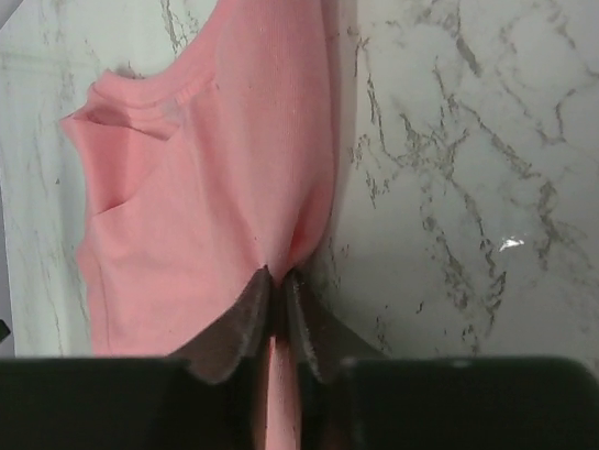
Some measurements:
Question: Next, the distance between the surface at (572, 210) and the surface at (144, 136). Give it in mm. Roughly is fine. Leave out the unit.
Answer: 197

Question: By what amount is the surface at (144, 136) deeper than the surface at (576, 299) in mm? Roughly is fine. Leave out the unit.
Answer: 131

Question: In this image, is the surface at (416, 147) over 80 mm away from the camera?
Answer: Yes.

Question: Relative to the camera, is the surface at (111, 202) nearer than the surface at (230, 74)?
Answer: No.

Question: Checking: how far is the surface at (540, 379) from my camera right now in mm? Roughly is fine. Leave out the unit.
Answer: 34

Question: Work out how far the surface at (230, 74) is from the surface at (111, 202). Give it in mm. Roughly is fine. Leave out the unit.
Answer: 143

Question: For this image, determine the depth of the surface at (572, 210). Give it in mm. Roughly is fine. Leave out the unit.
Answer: 91

